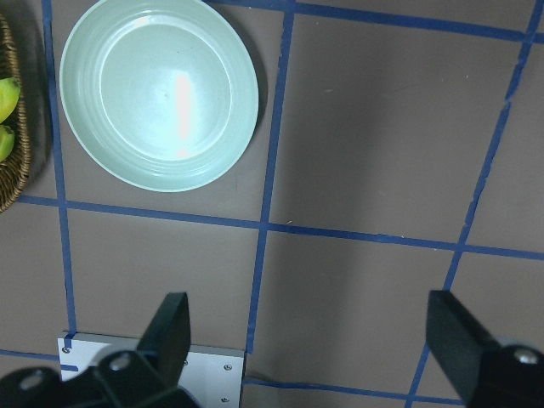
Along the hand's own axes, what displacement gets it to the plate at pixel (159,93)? left: 5.6 in, then up: 3.8 in, then forward: 10.8 in
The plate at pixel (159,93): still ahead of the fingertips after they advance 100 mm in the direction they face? yes
